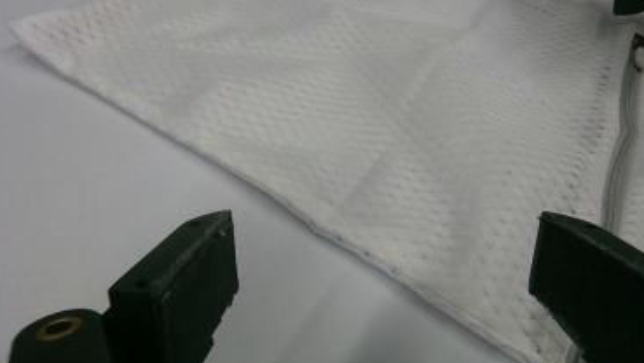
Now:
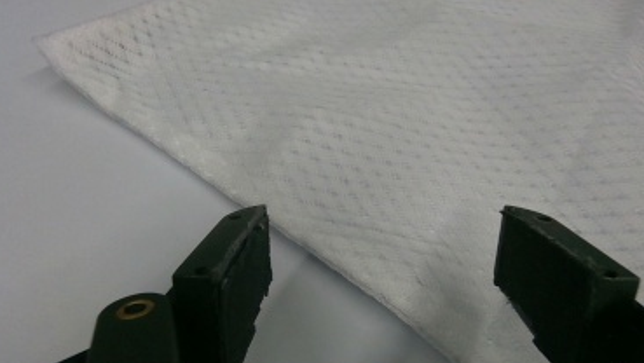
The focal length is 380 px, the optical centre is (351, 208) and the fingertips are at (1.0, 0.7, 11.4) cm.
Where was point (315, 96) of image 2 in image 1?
[230, 68]
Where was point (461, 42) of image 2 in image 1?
[345, 32]
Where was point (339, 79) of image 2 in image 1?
[250, 57]
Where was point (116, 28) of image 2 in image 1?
[72, 16]
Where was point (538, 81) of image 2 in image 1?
[395, 56]
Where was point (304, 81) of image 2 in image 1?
[223, 58]
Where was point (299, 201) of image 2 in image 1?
[212, 132]
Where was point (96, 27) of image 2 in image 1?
[56, 14]
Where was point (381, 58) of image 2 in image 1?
[283, 43]
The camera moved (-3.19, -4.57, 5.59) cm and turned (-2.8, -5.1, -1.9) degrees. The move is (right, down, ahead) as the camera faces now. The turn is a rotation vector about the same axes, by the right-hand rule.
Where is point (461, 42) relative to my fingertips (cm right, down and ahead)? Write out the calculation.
Match in image 1: (345, 32)
Lens distortion: small
With the camera's turn undone = (345, 32) rotated by (2.8, 5.1, 1.9) degrees = (385, 9)
Disparity in x = 385 - 461 = -76 px
Pixels from centre = 385 - 351 = 34 px
Depth = (focal length * move right - pixels from centre * move ahead) / disparity = (380 * (-3.19) - 34 * 5.59) / (-76) = (-1212.2 - 190.06) / (-76) = -1402.26 / (-76) = 18.5 cm
Right of the camera = (x - centre x) * depth / focal length = (461 - 351) * 18.5 / 380 = 5.4 cm
Down from the camera = (y - centre y) * depth / focal length = (42 - 208) * 18.5 / 380 = -8.1 cm
From the fingertips = (right, down, depth) - fingertips = (5.4, -8.1, 18.5) - (1.0, 0.7, 11.4) = (4.4, -8.8, 7.1) cm
Would closing now pinch that exact spot? no
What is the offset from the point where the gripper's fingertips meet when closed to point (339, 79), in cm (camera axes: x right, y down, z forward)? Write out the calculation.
Match in image 1: (250, 57)
Lens distortion: small
With the camera's turn undone = (250, 57) rotated by (2.8, 5.1, 1.9) degrees = (289, 35)
Disparity in x = 289 - 339 = -50 px
Pixels from centre = 289 - 351 = -62 px
Depth = (focal length * move right - pixels from centre * move ahead) / disparity = (380 * (-3.19) - (-62) * 5.59) / (-50) = (-1212.2 - (-346.58)) / (-50) = -865.62 / (-50) = 17.3 cm
Right of the camera = (x - centre x) * depth / focal length = (339 - 351) * 17.3 / 380 = -0.5 cm
Down from the camera = (y - centre y) * depth / focal length = (79 - 208) * 17.3 / 380 = -5.9 cm
From the fingertips = (right, down, depth) - fingertips = (-0.5, -5.9, 17.3) - (1.0, 0.7, 11.4) = (-1.5, -6.6, 5.9) cm
Would closing now pinch that exact spot? no
